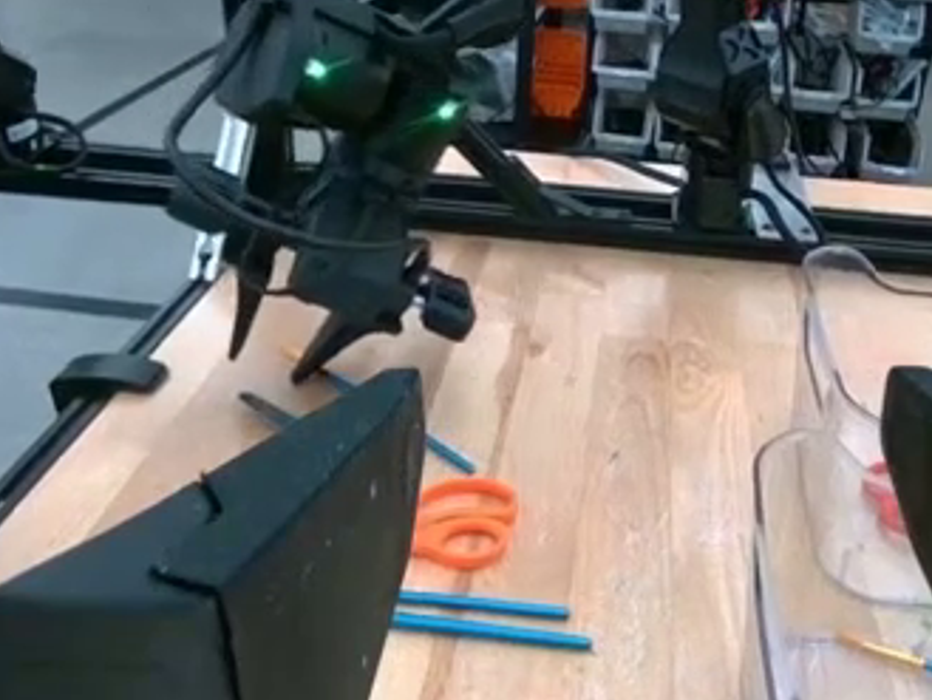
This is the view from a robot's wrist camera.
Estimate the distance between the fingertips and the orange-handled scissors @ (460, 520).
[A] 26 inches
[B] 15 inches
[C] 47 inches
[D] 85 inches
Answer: B
